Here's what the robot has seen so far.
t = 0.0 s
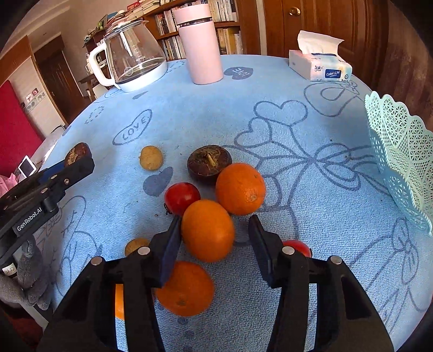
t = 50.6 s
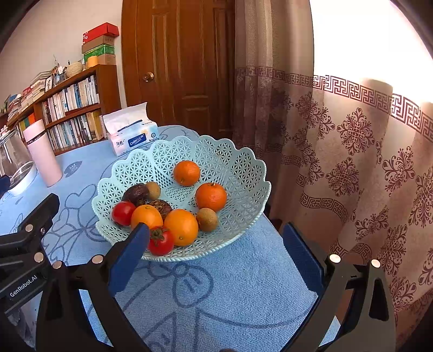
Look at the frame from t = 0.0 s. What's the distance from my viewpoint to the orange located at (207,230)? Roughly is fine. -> The camera is 0.10 m from the orange located at (207,230).
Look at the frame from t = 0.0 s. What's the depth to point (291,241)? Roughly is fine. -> Maybe 0.10 m.
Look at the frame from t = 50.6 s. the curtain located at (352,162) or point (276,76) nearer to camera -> Looks like the curtain located at (352,162).
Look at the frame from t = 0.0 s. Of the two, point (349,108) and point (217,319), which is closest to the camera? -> The nearer one is point (217,319).
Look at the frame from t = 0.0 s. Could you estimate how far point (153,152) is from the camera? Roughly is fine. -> About 0.16 m from the camera.
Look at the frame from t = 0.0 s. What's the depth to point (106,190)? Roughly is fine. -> It's 0.17 m away.
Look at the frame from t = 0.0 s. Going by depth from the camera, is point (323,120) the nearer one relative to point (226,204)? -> no
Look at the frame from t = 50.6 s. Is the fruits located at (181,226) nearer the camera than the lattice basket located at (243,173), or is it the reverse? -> The fruits is nearer the lens.
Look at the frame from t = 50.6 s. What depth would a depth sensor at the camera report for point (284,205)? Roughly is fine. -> I'd estimate 0.92 m.
